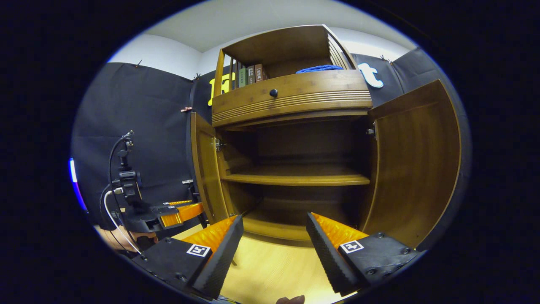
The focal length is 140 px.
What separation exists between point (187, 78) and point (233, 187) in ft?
4.02

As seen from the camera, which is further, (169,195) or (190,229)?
(169,195)

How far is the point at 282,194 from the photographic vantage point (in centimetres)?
81.6

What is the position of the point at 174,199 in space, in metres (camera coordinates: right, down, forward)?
(-0.747, 0.384, 0.802)

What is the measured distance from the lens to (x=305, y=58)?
2.090ft

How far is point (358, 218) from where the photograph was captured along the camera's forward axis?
0.39 m

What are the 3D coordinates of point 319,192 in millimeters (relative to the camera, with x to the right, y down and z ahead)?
(291, 251, 736)

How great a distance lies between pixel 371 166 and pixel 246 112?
0.44 m

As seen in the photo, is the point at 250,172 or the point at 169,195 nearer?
the point at 250,172

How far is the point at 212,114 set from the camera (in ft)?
1.56

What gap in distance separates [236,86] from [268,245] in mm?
972

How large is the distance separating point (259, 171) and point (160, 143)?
0.78 m

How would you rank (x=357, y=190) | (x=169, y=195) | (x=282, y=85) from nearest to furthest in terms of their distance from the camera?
(x=282, y=85)
(x=357, y=190)
(x=169, y=195)

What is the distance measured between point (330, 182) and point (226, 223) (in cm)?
34.0

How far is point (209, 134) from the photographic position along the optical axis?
1.342ft

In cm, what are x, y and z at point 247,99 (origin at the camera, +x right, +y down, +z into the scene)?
(-8.1, -21.6, 42.1)

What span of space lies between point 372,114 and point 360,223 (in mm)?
410

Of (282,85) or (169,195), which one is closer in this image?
(282,85)

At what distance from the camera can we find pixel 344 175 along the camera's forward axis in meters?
0.42

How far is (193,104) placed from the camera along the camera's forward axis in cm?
99.0

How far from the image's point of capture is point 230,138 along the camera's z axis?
569mm

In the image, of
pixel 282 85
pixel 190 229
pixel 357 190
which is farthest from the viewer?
pixel 190 229

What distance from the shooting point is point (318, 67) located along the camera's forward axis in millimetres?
398
